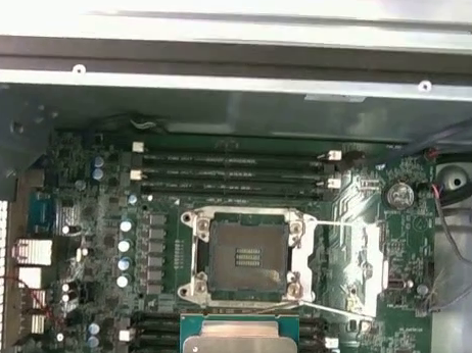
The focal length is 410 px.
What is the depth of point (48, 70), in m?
0.159
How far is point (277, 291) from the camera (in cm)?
30.3
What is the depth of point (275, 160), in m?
0.306
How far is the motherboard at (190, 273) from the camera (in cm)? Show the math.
Real size ≈ 28.6 cm
Opposite edges: (55, 273), (433, 274)
Size in the image = √((433 - 55)² + (274 - 273)²) = 378 px
Distance from the camera = focal length × real size / size in the image = 410 × 28.6 / 378 = 31.0 cm
